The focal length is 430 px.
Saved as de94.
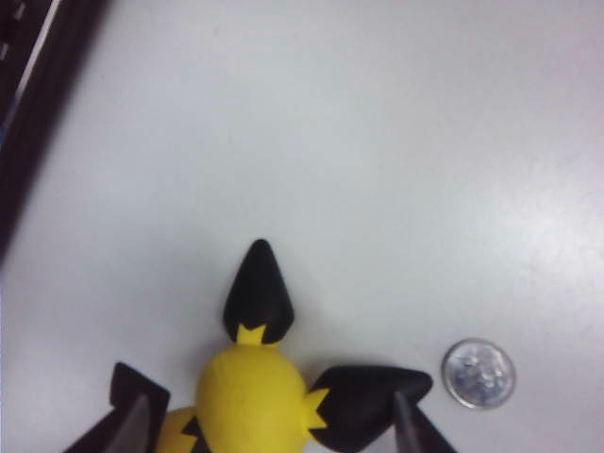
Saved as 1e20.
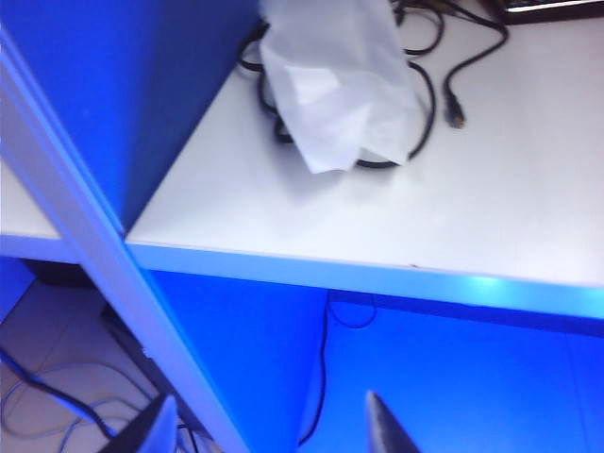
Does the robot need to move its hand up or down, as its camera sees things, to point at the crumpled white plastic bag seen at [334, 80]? Up
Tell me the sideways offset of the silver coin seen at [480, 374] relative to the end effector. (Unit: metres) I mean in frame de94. Right by 0.055 m
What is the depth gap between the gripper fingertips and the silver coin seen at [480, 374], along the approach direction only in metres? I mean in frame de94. About 0.017 m
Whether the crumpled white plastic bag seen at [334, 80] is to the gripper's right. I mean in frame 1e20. Yep
